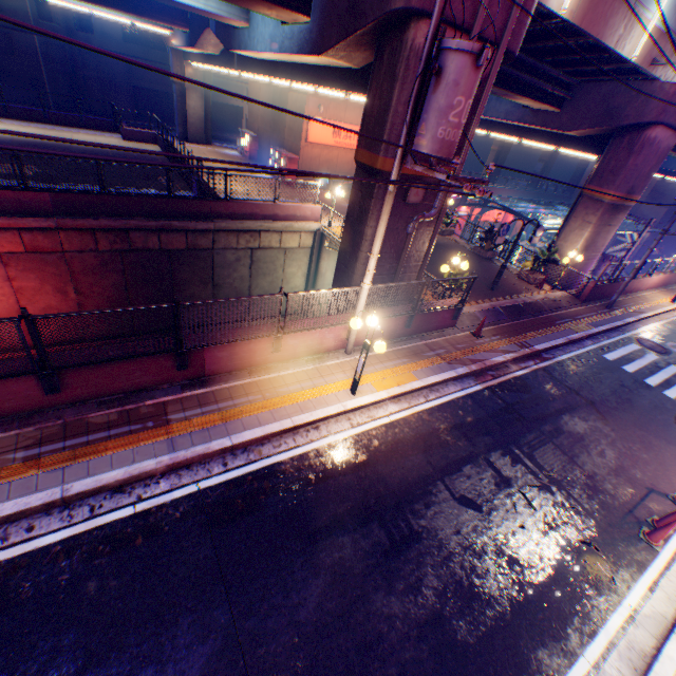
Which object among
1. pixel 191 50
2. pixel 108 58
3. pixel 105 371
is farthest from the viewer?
pixel 108 58

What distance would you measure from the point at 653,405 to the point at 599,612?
346 inches

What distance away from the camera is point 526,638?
5340 millimetres

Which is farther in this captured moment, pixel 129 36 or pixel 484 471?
pixel 129 36

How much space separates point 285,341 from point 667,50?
61.0 feet

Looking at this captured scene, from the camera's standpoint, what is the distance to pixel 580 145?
17.6 meters

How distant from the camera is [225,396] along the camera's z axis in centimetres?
790

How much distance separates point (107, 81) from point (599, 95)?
43732 millimetres

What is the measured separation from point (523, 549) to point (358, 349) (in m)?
6.15

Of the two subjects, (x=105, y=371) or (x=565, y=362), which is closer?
(x=105, y=371)

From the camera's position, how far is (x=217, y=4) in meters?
12.6

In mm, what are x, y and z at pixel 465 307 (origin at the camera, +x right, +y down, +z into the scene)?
(5242, -1240, 13922)

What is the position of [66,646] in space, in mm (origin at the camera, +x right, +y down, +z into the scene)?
(-3464, 3935, 4305)

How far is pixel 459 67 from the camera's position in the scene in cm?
545

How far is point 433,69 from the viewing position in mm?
5512

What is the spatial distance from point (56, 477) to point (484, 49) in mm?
9918

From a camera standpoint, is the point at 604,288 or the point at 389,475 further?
the point at 604,288

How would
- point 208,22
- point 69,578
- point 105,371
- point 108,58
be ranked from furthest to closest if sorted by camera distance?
1. point 108,58
2. point 208,22
3. point 105,371
4. point 69,578

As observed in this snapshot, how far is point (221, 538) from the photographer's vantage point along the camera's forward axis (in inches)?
223

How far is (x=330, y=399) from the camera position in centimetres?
848

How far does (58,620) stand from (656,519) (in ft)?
36.9

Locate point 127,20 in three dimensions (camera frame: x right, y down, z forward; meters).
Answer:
(-14.53, -21.89, 23.31)

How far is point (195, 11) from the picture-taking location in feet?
42.5
